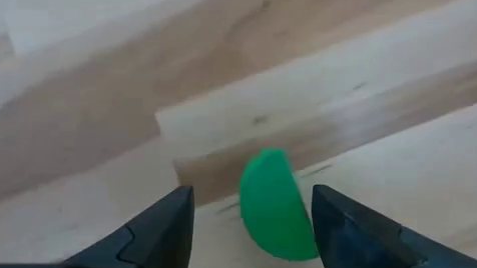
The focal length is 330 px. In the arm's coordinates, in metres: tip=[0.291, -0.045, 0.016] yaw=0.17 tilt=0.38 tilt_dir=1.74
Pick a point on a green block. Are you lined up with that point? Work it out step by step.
Green block: pixel (277, 207)
Spot straight below the gripper: (256, 201)
Offset right in the picture ≈ 0.007 m
Offset up in the picture ≈ -0.002 m
Picture right, in the arm's axes = (cos(yaw), sin(yaw)) = (cos(0.17), sin(0.17)) = (0.986, 0.169)
Picture up, in the arm's axes = (-sin(yaw), cos(yaw)) = (-0.169, 0.986)
Move = offset right × picture right + offset up × picture up = 0.007 × (0.986, 0.169) + (-0.002) × (-0.169, 0.986) = (0.007, -0.001) m
Goal = tip + move = (0.291, -0.045) + (0.007, -0.001) = (0.298, -0.046) m
Length of the move = √(0.007² + (-0.001)²) = 0.007 m
Lined up (within 0.02 m)? 0.007 < 0.02, so yes
